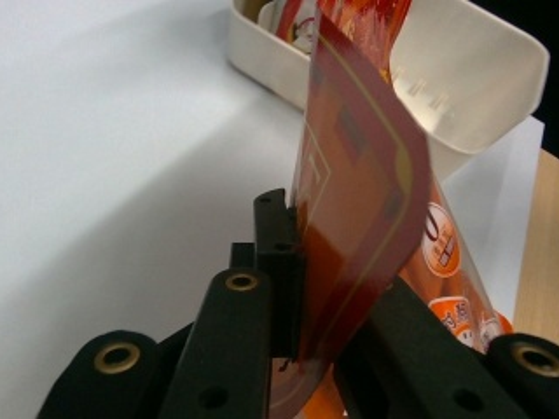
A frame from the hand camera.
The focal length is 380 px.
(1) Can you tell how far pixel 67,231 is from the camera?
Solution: 20.4 centimetres from the camera.
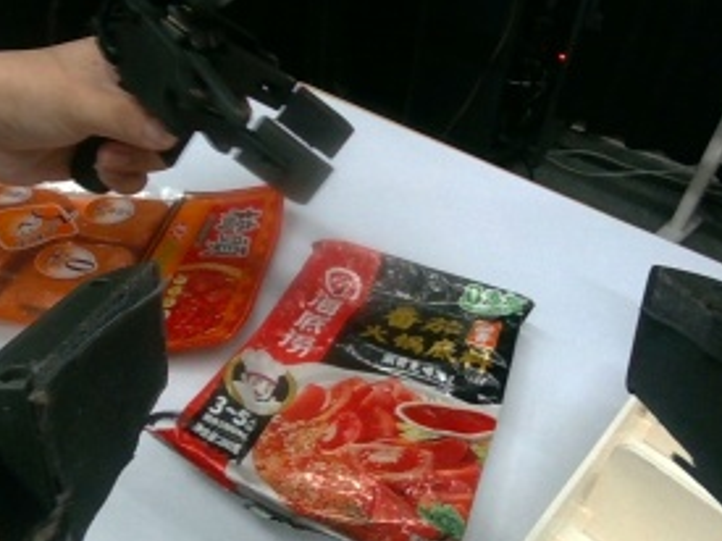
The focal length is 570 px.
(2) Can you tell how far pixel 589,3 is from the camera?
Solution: 145.3 centimetres from the camera.
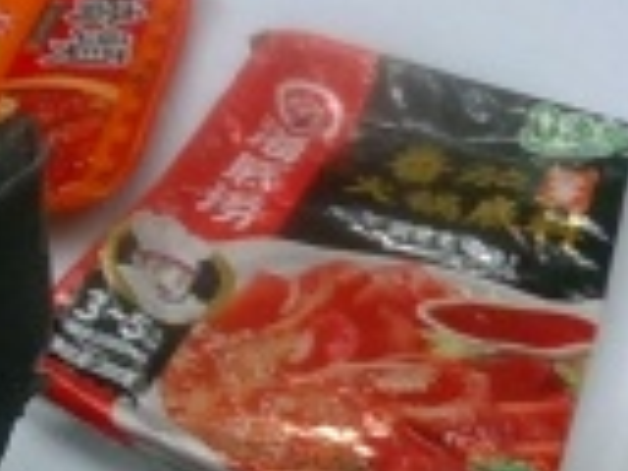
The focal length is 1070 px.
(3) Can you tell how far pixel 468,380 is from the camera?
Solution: 27.3 centimetres from the camera.
